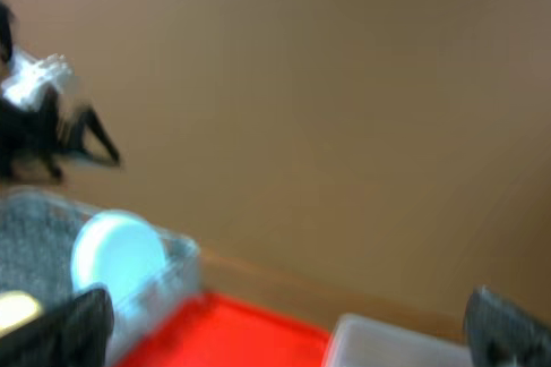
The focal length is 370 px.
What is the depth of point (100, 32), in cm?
83.7
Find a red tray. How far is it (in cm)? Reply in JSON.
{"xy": [222, 336], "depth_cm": 62.9}
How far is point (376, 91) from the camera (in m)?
0.676
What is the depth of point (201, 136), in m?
0.817
